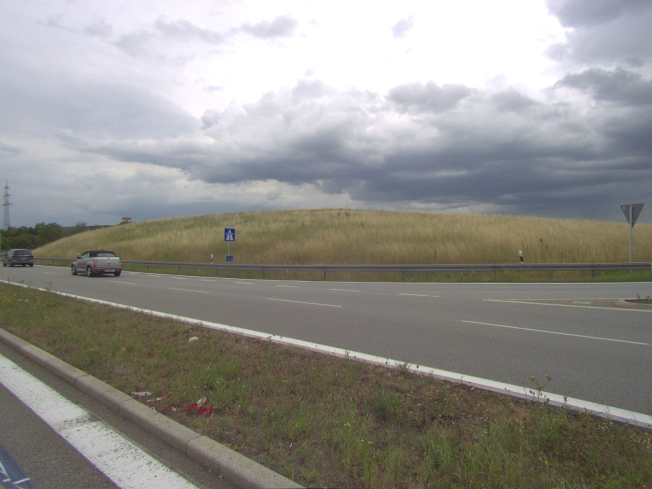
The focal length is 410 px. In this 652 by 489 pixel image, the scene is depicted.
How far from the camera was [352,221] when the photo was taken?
43.6 m

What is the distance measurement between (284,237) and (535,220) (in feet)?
76.9

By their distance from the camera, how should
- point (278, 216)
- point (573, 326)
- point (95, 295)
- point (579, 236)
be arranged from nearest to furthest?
1. point (573, 326)
2. point (95, 295)
3. point (579, 236)
4. point (278, 216)

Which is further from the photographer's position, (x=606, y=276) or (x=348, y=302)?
(x=606, y=276)

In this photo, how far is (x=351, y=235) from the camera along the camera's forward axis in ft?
108

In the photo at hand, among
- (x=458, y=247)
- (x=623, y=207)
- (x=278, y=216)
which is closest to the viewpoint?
(x=623, y=207)

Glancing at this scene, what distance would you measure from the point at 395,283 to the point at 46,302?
13.4 meters

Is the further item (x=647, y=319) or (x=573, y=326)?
(x=647, y=319)

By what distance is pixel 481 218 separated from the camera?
146ft

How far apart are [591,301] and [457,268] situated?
7630mm

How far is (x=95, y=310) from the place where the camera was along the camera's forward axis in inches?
354

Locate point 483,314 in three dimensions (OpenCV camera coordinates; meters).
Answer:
(3.44, 1.49, 9.04)

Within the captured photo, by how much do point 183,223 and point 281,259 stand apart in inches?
1418

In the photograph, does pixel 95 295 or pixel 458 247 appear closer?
pixel 95 295

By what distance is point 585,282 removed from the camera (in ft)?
56.5

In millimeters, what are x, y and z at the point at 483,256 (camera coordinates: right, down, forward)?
(9043, 640, 23717)

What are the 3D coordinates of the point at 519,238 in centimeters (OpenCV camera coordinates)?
(1200, -38, 2576)

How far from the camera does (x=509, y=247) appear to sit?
24744 mm

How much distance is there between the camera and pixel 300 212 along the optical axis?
2504 inches

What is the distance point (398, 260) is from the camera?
24143 mm

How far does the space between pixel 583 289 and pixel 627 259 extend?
9.90 metres

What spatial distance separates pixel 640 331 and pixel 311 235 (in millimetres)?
31809

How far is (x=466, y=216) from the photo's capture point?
46904 millimetres
